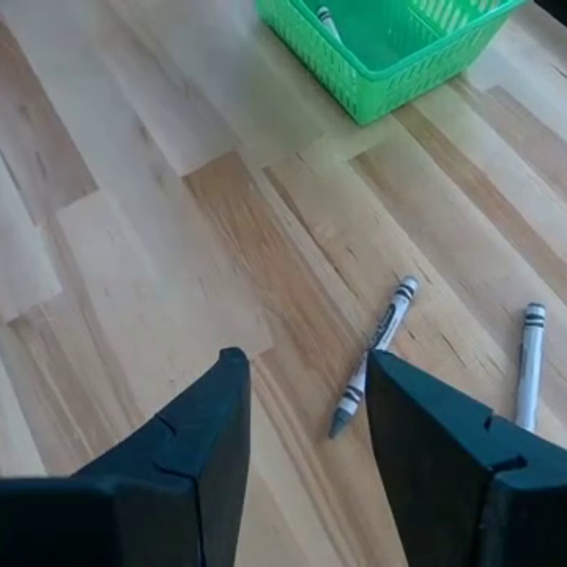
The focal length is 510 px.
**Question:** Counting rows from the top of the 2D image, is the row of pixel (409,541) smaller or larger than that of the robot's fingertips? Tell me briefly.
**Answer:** The row number is larger for pixel (409,541).

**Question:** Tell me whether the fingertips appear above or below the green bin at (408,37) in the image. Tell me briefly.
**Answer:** The fingertips appear below the green bin at (408,37) in the image.

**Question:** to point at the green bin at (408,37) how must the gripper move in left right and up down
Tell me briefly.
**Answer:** It needs 8.3cm right and 9.0cm up.

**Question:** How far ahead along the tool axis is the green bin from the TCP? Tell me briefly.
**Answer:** 27.5cm forward.

